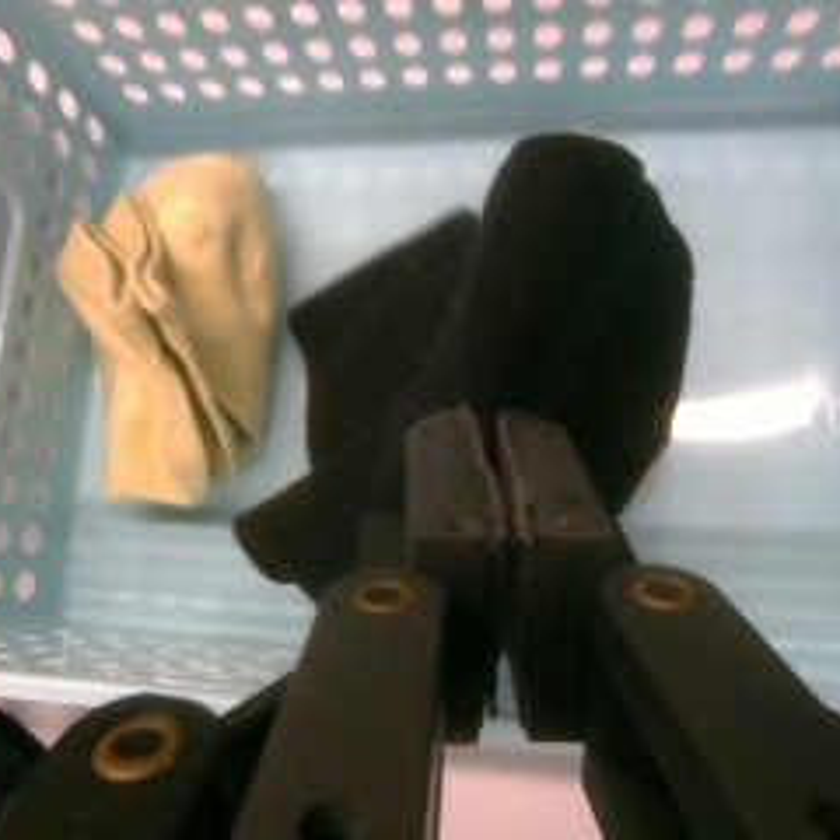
The real width of the tan sock is roughly 58mm.
Along its longest axis, the tan sock measures 101mm.
The distance from the camera to the light blue perforated basket is 244mm.
The real-world distance between the tan sock seen at (x=180, y=330) and the light blue perforated basket seen at (x=372, y=54) is approximately 110mm.
